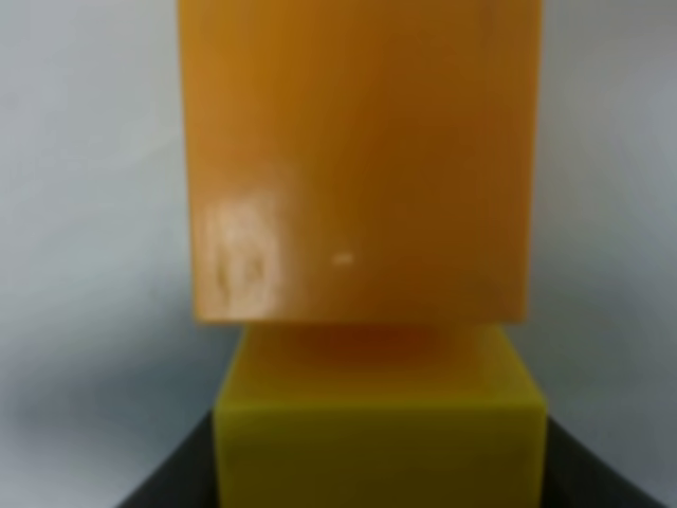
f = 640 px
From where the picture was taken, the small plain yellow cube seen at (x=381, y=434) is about 10 cm away.
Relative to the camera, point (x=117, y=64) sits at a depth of 13 cm.
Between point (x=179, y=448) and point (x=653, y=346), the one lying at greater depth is point (x=653, y=346).
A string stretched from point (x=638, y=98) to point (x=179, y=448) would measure 10 cm.
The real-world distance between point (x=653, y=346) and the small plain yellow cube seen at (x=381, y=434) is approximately 7 cm.
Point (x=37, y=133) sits 13 cm from the camera.
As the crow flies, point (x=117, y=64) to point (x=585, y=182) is 9 cm.
